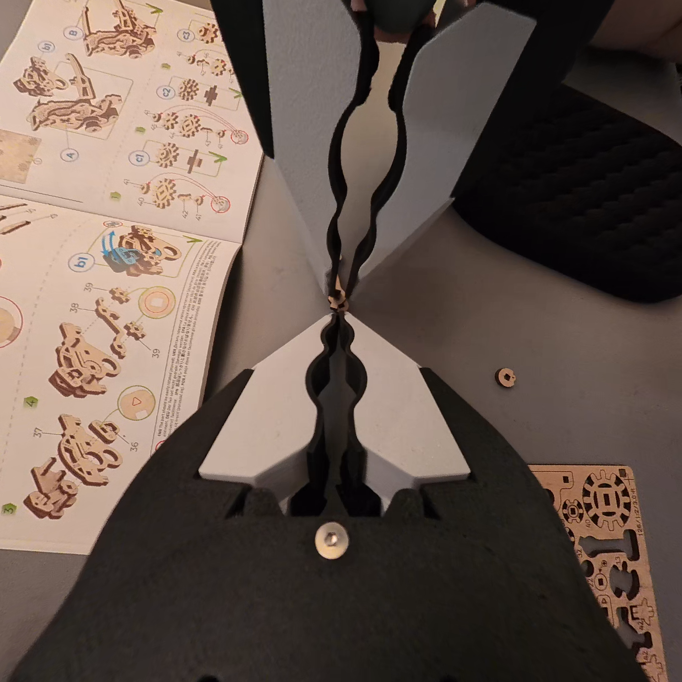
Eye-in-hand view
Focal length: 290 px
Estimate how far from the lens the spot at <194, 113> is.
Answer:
0.166 m.
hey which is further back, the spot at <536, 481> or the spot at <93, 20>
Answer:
The spot at <93, 20>.
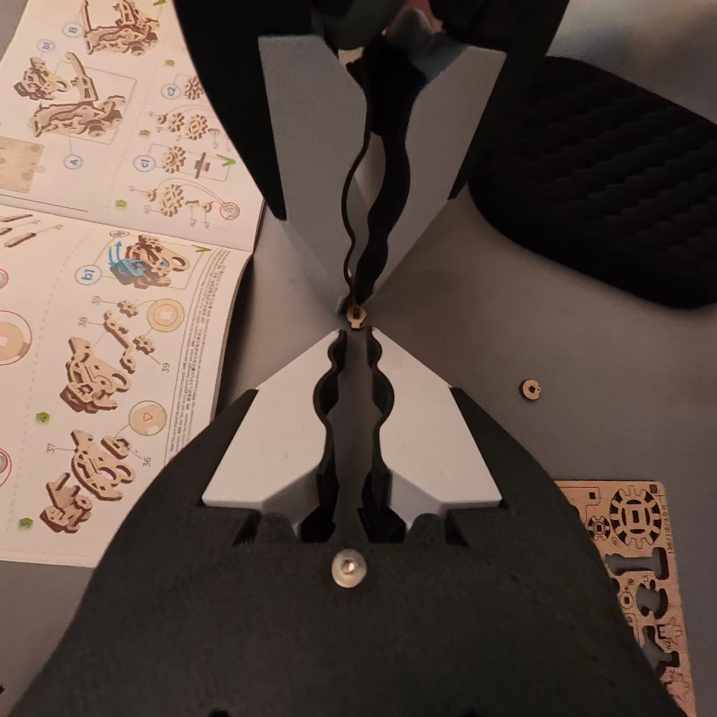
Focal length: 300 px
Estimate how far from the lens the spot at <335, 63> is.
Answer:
0.069 m.
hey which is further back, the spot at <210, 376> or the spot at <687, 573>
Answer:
The spot at <687, 573>.
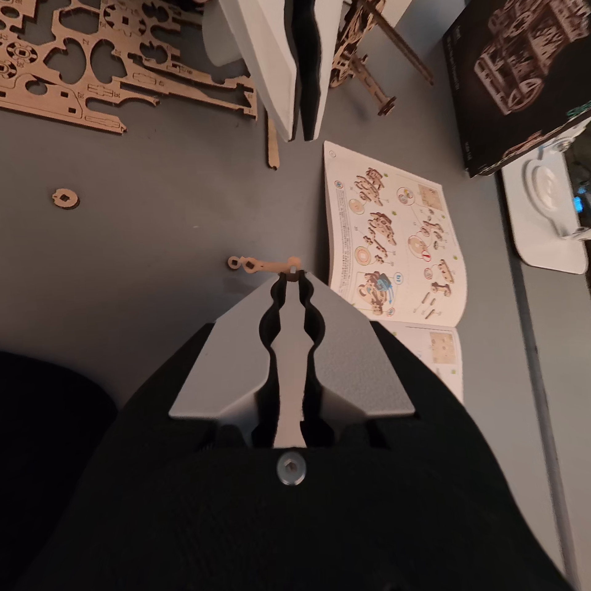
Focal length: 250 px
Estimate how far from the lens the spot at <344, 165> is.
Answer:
0.214 m.
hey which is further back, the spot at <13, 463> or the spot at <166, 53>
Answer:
The spot at <166, 53>.
